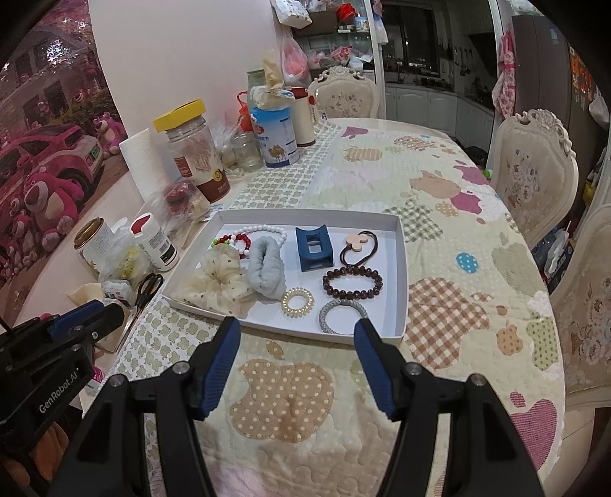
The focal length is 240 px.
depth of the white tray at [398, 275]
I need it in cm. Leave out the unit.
29.6
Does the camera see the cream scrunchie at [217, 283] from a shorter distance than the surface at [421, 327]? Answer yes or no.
no
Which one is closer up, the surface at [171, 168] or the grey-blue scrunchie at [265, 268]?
grey-blue scrunchie at [265, 268]
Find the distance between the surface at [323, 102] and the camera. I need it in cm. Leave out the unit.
123.2
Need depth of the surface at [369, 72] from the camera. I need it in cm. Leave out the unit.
117.8
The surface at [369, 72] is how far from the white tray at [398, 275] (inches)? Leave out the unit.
65.0
